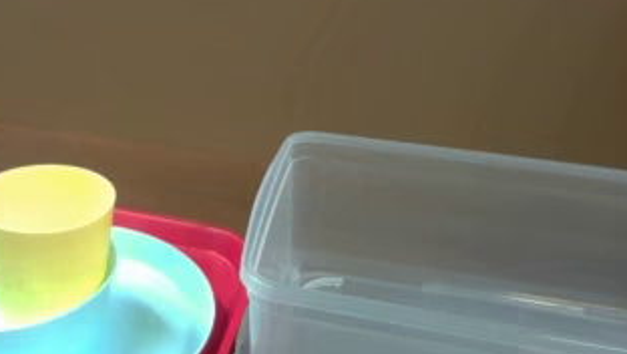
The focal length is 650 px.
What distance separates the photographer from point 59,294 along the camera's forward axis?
1.068 feet

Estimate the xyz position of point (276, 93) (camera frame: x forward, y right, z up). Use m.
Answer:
(0.618, -0.037, 0.079)

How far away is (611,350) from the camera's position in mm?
266

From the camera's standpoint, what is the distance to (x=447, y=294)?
45.9 cm

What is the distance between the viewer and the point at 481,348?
0.895 ft

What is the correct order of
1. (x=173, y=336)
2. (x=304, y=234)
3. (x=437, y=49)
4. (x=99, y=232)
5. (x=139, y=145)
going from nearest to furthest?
(x=99, y=232), (x=173, y=336), (x=304, y=234), (x=437, y=49), (x=139, y=145)

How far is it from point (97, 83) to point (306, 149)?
0.313 m

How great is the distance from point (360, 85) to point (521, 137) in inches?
5.87

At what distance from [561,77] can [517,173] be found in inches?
7.60

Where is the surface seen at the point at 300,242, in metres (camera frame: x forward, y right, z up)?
(0.460, -0.011, -0.046)

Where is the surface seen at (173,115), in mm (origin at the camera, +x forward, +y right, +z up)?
(641, -141, 61)

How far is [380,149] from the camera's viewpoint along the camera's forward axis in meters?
0.426

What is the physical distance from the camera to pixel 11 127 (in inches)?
25.76

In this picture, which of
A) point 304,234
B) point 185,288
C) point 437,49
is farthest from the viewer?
point 437,49

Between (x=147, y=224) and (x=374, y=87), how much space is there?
0.814 ft

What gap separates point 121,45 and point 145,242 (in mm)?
254

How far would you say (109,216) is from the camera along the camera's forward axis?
0.332 m

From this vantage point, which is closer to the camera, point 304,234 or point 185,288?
point 185,288

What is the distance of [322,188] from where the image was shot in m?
0.439

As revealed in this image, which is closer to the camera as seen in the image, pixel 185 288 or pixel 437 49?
pixel 185 288

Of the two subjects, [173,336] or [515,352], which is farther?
[173,336]

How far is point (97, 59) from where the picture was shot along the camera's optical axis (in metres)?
0.624

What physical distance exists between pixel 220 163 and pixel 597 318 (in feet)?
1.119
